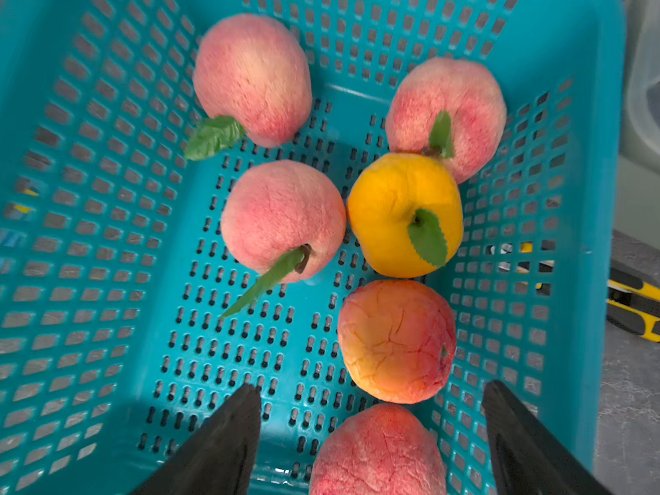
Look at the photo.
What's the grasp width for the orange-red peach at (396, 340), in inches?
2.8 in
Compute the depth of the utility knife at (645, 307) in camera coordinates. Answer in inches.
8.9 in
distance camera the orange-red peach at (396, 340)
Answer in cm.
15.2 cm
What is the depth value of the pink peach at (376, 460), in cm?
14.8 cm
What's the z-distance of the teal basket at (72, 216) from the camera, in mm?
140 mm
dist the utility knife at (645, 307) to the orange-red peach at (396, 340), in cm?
21.5 cm
